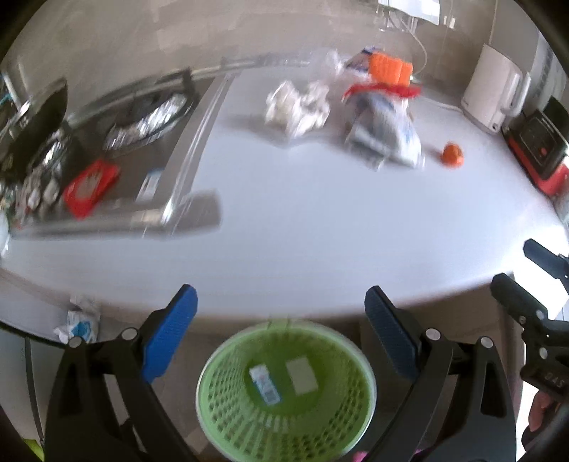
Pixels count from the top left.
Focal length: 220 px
Operator: Say the depth of the spot at pixel (153, 253). In centimetres, please.
Robot: 19.3
Operator: What is the distance between the spot at pixel (393, 354) and the spot at pixel (439, 137), measured point to point, in centimetres?
Robot: 39.9
Operator: What is the depth value of the spot at pixel (299, 180), in centimetres?
Robot: 23.5
